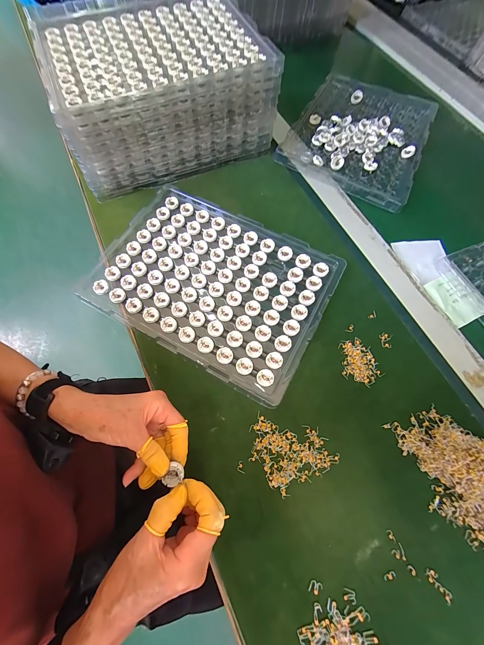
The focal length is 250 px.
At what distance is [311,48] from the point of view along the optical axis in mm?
739

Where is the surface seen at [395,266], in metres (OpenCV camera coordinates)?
(0.248, -0.088, 0.433)

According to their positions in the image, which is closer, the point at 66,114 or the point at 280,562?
the point at 280,562

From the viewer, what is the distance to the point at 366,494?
11.68 inches

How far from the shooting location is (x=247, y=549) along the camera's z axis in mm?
265

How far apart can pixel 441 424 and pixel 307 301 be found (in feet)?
0.772

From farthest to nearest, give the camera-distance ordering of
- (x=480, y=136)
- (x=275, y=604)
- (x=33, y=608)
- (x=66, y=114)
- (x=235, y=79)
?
(x=480, y=136), (x=235, y=79), (x=66, y=114), (x=275, y=604), (x=33, y=608)

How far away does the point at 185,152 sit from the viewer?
0.444 m

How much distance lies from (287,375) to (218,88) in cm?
44.1

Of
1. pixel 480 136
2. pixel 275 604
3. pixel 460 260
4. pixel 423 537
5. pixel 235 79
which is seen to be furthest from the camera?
pixel 480 136

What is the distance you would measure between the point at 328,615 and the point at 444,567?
0.140 m

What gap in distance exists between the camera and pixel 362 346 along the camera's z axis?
36.9cm

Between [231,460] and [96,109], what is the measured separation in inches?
20.00

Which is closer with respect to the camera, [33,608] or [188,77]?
[33,608]

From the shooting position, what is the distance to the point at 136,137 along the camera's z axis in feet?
1.275

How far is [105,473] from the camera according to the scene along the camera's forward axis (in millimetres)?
351

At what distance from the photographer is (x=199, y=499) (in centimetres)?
21.7

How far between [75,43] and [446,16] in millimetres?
1014

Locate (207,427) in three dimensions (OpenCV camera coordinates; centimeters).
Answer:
(-4.7, 14.0, 31.3)

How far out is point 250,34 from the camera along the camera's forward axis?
42.5cm

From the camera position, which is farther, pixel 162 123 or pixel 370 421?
pixel 162 123

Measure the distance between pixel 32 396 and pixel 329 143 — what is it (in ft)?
2.130

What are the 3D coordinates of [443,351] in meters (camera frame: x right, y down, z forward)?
(0.286, 0.046, 0.376)
